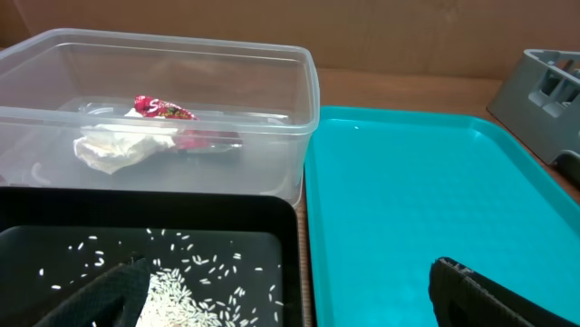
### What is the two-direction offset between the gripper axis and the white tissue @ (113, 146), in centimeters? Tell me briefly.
It's 16.0 centimeters left and 2.9 centimeters down.

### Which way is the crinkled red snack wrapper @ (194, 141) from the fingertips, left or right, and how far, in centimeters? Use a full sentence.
Laterally, the crinkled red snack wrapper @ (194, 141) lies away from the gripper tips by 8.1 centimeters left.

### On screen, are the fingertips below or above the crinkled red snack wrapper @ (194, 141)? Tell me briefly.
In the camera image, the fingertips are below the crinkled red snack wrapper @ (194, 141).

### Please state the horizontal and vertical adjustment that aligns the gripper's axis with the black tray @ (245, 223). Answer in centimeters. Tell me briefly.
Move 4.2 centimeters left and 9.5 centimeters down.

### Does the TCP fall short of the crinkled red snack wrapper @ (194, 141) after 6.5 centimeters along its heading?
Yes

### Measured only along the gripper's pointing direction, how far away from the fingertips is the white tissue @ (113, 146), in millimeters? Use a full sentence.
Along where the gripper points, the separation between its tips and the white tissue @ (113, 146) is 172 millimeters.

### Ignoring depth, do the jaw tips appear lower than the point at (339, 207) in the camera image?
Yes.

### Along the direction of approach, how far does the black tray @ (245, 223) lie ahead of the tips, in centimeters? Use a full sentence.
Ignoring sideways offset, the black tray @ (245, 223) is ahead of the fingertips along the tool axis by 14.8 centimeters.

